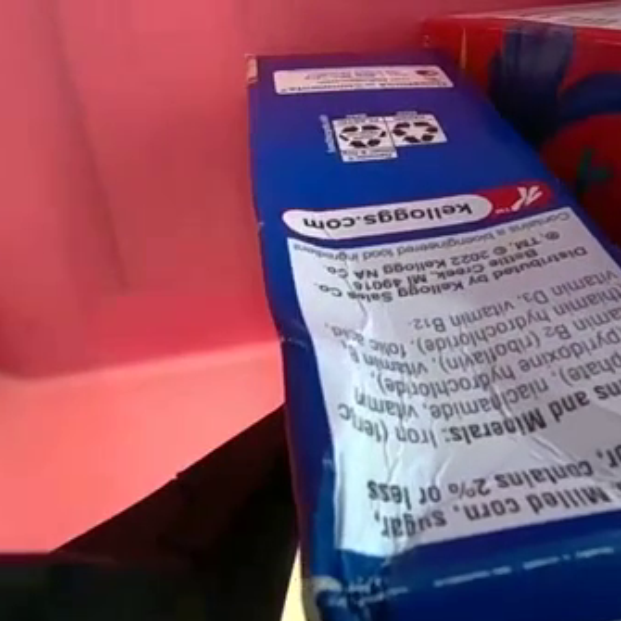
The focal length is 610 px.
Against the blue carton at (571, 512), is the pink tray at (36, 345) positioned right or left in this shot?

left

When the blue carton at (571, 512) is the comparison point, does the pink tray at (36, 345) sit closer to the camera or farther from it?

farther

Compared to the pink tray at (36, 345), which way vertically is the blue carton at (571, 512) in the image, down or up?

down

